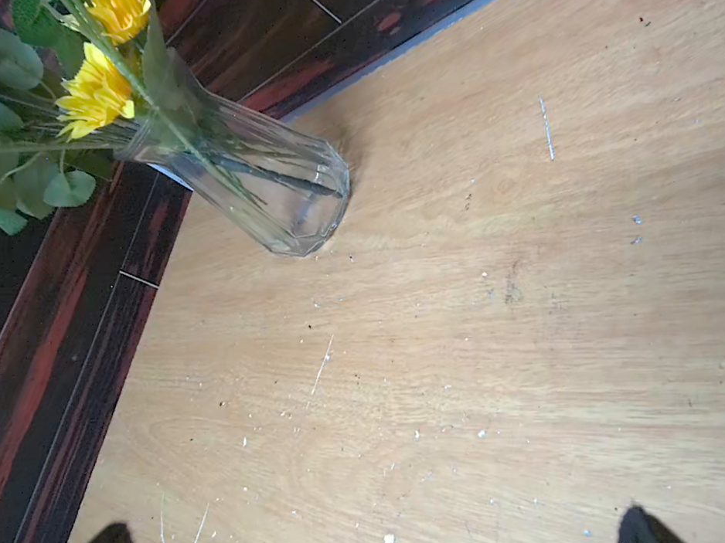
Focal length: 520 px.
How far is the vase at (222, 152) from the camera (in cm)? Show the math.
Real size ≈ 17.7 cm
Edges: (148, 109), (340, 220)
Size in the image = √((340 - 148)² + (220 - 109)²) = 222 px
Depth = focal length · real size / size in the image = 520 · 17.7 / 222 = 41.5 cm
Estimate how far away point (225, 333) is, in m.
0.549
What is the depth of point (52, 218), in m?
0.750
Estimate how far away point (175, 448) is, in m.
0.531
